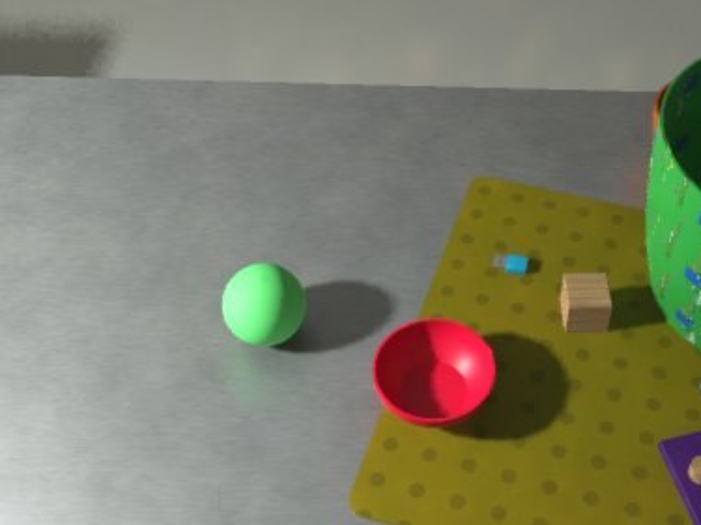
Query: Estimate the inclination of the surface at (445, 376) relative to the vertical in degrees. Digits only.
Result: 89
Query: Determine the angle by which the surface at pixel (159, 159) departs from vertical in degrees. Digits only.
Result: 90
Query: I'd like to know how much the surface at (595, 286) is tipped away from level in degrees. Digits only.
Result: 0
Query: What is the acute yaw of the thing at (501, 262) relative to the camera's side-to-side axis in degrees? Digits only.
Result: 16
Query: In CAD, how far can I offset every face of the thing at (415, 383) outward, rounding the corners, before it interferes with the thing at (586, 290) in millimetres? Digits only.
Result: 78
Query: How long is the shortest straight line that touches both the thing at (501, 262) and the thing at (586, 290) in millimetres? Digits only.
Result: 39
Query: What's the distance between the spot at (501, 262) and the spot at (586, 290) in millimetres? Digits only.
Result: 90
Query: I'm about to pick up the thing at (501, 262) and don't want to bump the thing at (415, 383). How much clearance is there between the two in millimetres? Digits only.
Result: 96
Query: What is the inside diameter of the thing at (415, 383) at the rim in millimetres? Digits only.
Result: 91
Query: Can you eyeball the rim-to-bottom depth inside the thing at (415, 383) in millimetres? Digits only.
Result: 30
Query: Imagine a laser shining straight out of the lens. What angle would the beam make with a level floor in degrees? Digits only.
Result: 50
